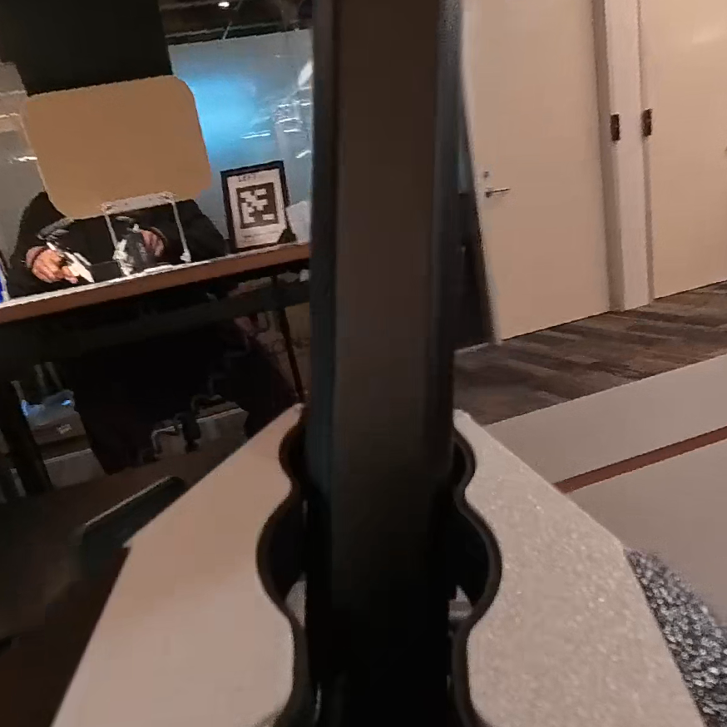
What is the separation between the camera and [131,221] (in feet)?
5.385

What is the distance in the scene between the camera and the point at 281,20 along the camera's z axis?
3.852 meters

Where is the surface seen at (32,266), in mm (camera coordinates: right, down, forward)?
(-901, -231, 1926)

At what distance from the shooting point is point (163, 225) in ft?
5.577

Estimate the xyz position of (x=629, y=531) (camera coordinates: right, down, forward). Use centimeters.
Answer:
(15.9, 10.4, 38.6)

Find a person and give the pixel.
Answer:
(97,245)

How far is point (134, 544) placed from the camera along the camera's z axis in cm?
9.2

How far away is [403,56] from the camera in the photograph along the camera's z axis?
0.112 meters

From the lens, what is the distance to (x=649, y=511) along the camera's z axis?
1.331ft

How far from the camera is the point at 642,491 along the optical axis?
1.427 feet

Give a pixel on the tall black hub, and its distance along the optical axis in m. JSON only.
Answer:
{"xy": [378, 220], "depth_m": 0.108}

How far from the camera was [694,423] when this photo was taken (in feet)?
1.756
